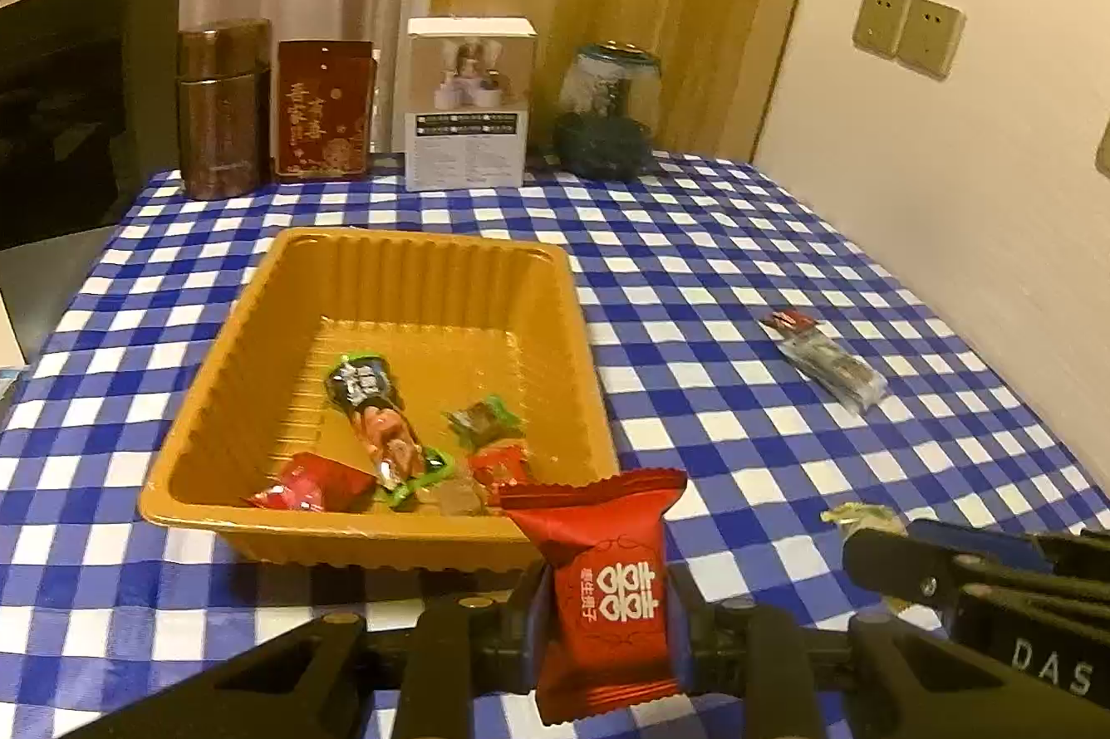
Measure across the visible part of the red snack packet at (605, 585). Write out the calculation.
True span ≈ 5.4 cm
Edges: (593, 483), (620, 707)
Span in the image = sqrt((620 - 593)^2 + (707 - 483)^2) = 226 px
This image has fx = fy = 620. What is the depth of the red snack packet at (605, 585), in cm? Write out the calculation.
Depth = focal length * true span / span in the image = 620 * 5.4 / 226 = 14.8 cm
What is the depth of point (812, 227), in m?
0.742
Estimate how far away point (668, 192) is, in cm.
73.3
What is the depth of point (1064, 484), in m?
0.437
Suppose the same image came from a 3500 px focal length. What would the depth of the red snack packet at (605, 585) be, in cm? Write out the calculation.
Depth = focal length * true span / span in the image = 3500 * 5.4 / 226 = 83.6 cm
